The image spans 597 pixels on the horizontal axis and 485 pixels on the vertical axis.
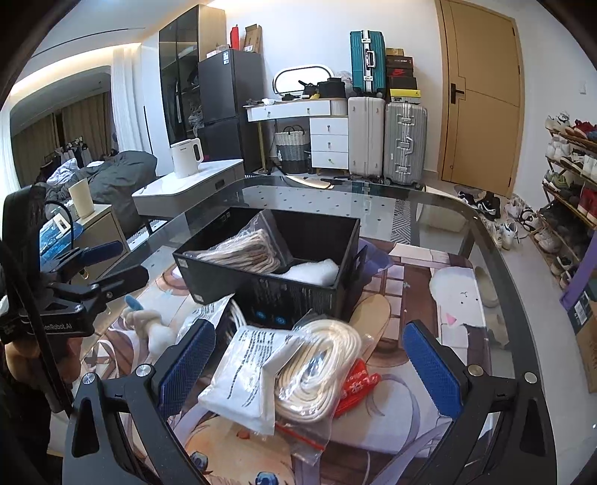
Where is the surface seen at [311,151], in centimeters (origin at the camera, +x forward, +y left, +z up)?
(198.5, -1.5, 100.7)

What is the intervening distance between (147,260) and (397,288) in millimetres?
407

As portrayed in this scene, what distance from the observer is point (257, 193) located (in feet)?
1.930

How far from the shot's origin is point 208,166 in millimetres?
1316

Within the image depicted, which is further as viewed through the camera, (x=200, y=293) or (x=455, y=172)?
(x=455, y=172)

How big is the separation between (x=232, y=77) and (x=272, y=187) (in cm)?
194.5

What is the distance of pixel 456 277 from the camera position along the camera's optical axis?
266 millimetres

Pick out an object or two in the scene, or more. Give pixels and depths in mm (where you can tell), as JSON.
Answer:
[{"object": "bagged rope coil", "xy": [317, 369]}, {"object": "printed white pouch", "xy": [242, 384], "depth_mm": 131}]

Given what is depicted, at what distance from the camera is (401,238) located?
1.160ft

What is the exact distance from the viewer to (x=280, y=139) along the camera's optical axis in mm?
1987

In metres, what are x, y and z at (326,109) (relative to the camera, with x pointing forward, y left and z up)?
(1.609, -0.137, 1.235)

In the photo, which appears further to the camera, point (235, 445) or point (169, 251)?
point (169, 251)

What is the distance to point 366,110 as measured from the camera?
4.895 ft

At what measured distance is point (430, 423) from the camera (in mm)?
130

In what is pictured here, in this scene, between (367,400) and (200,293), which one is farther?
(200,293)

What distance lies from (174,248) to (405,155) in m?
1.766

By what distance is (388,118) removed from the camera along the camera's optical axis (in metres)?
1.476

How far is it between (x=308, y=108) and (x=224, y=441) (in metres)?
2.082
